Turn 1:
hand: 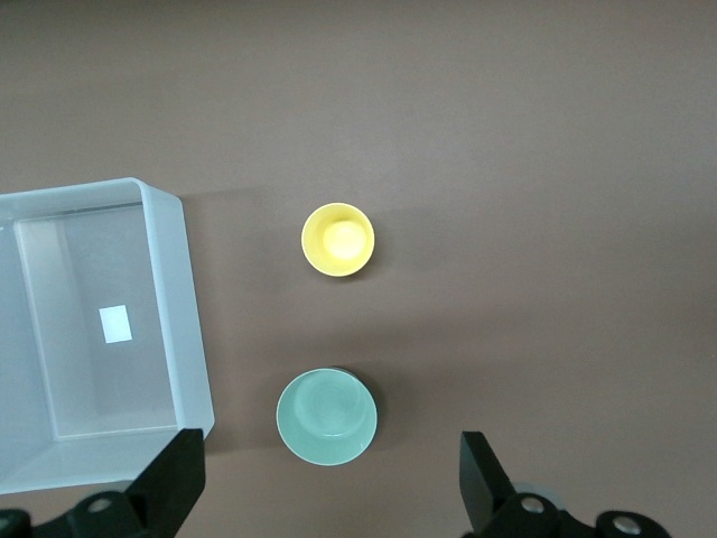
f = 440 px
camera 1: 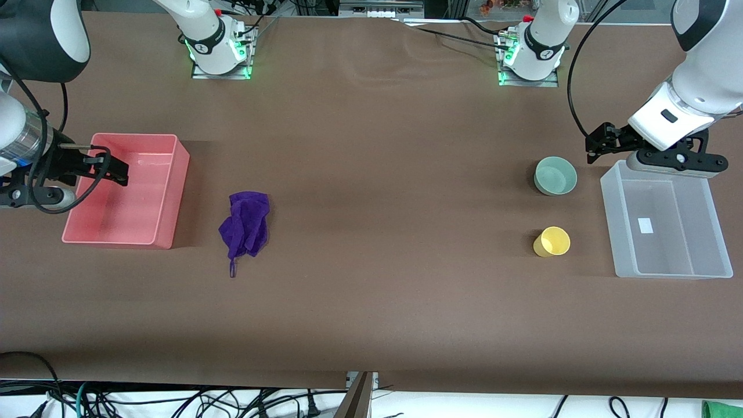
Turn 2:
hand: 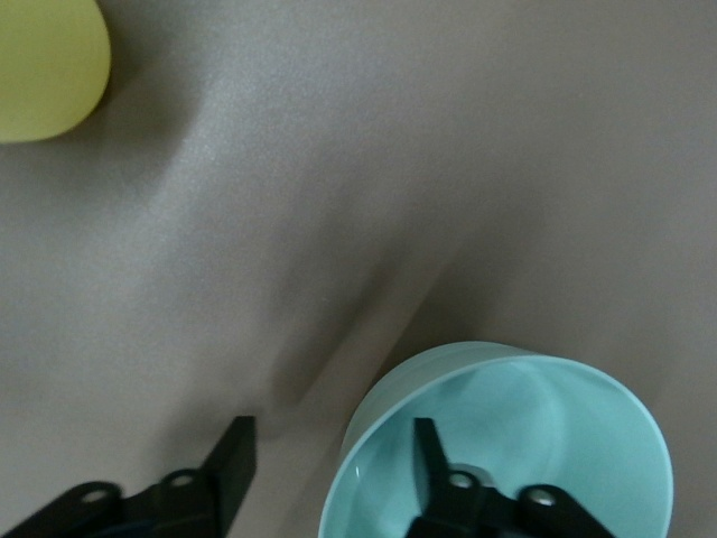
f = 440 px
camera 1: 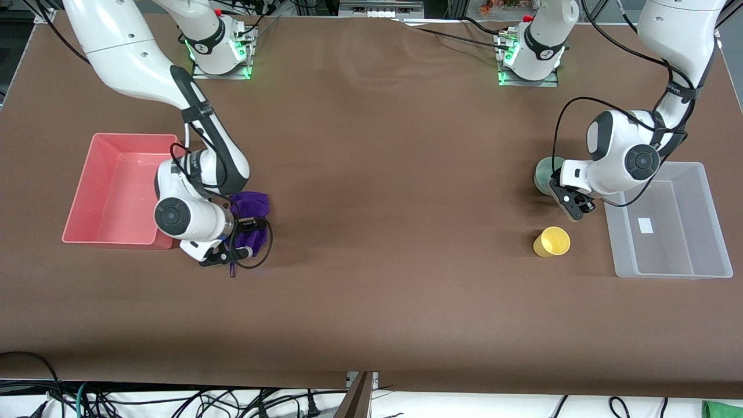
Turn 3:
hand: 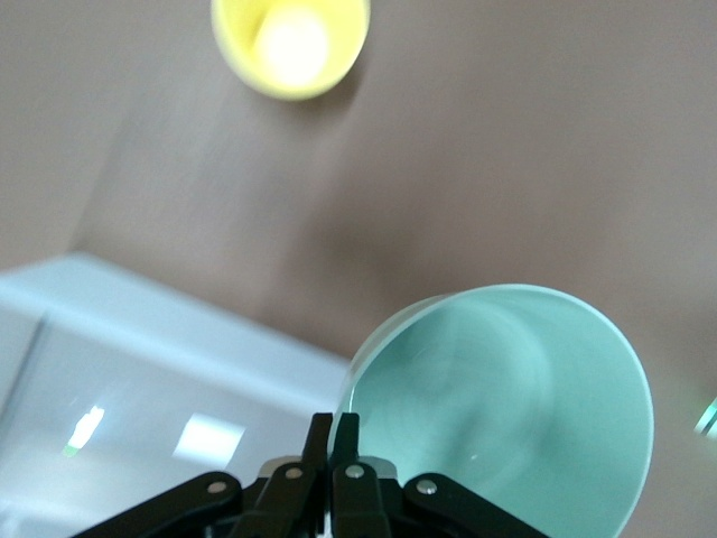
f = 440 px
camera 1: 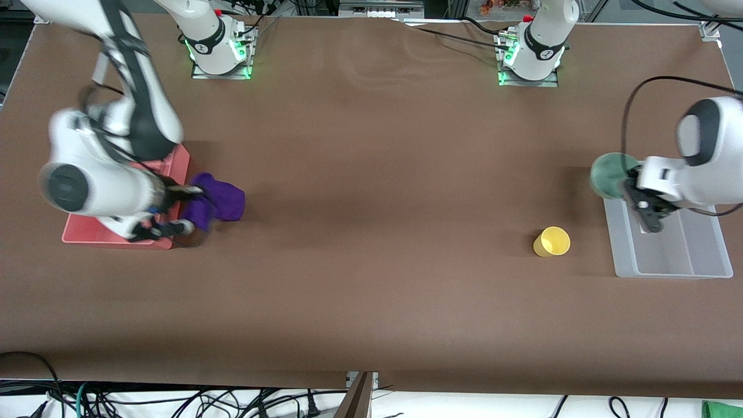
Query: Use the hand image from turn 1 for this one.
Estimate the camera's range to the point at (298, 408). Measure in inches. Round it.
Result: 22
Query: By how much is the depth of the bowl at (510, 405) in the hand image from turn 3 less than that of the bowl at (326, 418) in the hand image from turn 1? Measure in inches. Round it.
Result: 14
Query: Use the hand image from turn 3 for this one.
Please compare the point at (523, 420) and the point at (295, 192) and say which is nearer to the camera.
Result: point at (523, 420)
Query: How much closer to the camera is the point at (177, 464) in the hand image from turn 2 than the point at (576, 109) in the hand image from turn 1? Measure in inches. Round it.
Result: 14
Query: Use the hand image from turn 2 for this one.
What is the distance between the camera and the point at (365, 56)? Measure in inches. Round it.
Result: 6
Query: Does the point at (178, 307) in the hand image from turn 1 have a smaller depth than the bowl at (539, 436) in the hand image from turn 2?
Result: No
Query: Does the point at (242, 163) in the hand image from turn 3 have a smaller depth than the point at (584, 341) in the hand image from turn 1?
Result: Yes
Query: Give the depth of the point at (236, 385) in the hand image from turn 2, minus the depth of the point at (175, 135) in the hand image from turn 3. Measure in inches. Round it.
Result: -5
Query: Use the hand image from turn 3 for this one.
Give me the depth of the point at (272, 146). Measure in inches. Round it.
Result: 12
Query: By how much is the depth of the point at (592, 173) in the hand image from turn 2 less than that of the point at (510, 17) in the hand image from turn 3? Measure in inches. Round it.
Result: 6
